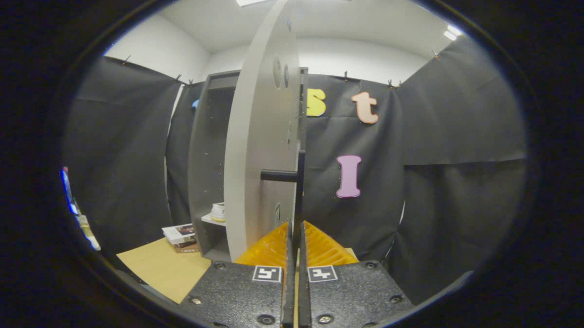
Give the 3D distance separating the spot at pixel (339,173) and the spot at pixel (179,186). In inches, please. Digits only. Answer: 44.2
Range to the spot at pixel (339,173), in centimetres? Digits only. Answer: 80.6
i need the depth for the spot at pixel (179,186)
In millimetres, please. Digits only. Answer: 947
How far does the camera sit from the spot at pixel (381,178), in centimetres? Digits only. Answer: 77.4
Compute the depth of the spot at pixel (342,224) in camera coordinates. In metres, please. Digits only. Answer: 0.783
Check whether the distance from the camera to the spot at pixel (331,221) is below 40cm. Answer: no
